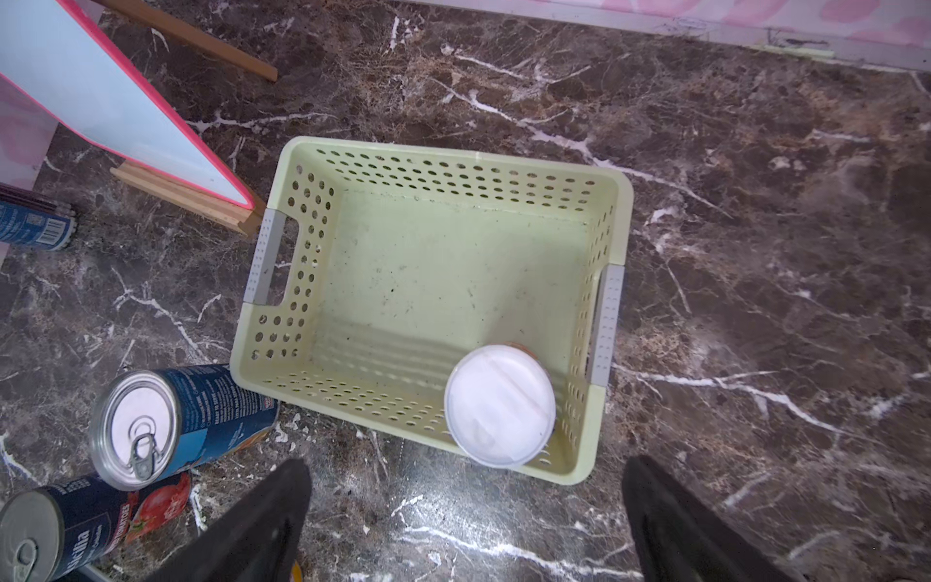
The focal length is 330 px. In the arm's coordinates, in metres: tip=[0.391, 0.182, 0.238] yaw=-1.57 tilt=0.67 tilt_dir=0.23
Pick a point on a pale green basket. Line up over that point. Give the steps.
Pale green basket: pixel (454, 166)
Where the gripper would land: (494, 417)
Gap right in the picture ≈ -0.036 m
Gap up in the picture ≈ 0.179 m
Picture right, in the arm's axes = (cos(yaw), sin(yaw)) = (cos(-1.57), sin(-1.57)) = (0.001, -1.000)
Picture up, in the arm's axes = (-sin(yaw), cos(yaw)) = (1.000, 0.001)
Move = gap right × picture right + gap up × picture up = -0.036 × (0.001, -1.000) + 0.179 × (1.000, 0.001) = (0.179, 0.036) m
New position = tip + move = (0.391, 0.182) + (0.179, 0.036) = (0.570, 0.218) m
Distance to move = √(0.179² + 0.036²) = 0.183 m
Lined up already (within 0.02 m)? 0.183 ≥ 0.02, so no
